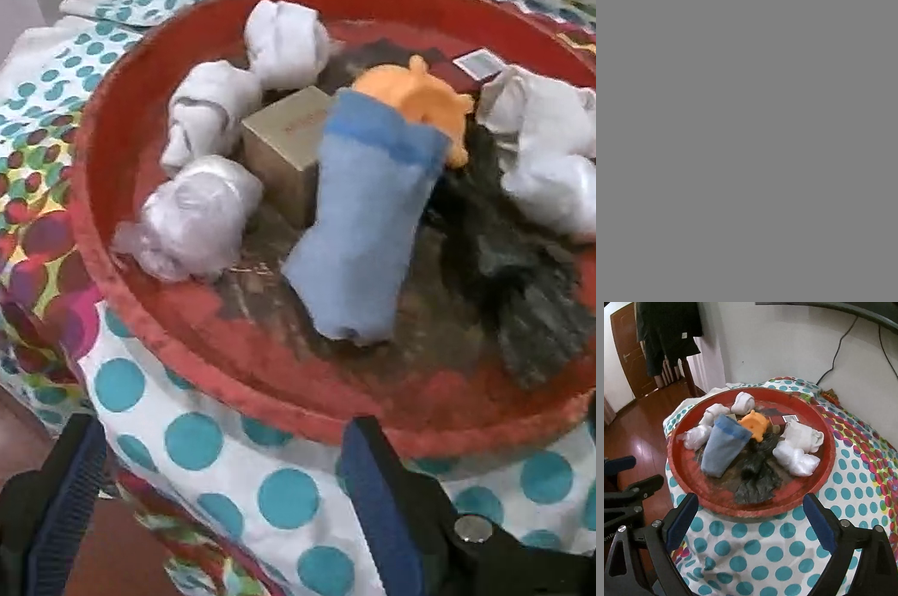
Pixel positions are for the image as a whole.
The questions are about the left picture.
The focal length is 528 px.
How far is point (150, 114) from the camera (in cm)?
30.9
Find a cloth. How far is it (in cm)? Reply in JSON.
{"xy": [301, 498], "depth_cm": 19.4}
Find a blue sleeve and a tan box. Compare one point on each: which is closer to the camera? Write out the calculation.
Blue sleeve: pixel (365, 223), depth ≈ 19.1 cm
Tan box: pixel (289, 137), depth ≈ 23.2 cm
Comparison: 19.1 < 23.2
Answer: blue sleeve
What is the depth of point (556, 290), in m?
0.204
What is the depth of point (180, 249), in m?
0.232
